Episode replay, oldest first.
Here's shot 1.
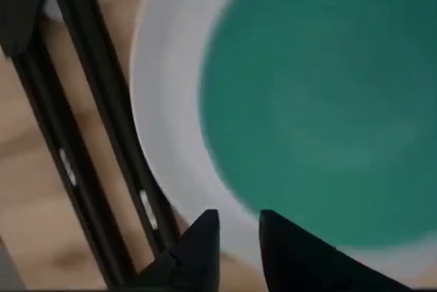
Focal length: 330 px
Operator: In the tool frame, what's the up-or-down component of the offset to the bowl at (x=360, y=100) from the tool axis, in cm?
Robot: Up 3.0cm
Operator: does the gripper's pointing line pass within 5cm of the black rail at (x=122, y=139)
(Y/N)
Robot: N
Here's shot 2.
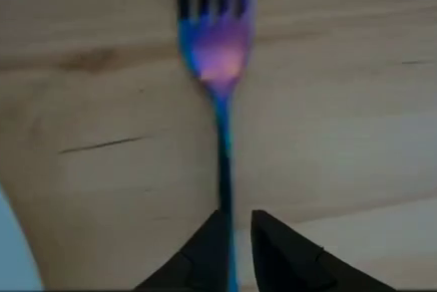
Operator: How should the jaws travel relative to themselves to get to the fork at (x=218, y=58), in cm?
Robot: Left 0.8cm / up 5.4cm / forward 0.9cm
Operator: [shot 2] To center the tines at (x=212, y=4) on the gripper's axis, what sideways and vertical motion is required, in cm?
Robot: Left 1.0cm / up 7.0cm
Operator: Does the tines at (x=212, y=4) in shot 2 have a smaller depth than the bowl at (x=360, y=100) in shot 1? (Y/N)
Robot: Y
